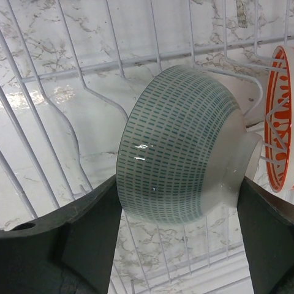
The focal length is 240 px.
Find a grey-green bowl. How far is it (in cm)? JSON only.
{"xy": [177, 147], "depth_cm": 11.9}
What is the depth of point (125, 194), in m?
0.13
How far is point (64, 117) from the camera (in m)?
0.21
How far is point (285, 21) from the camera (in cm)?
23.3
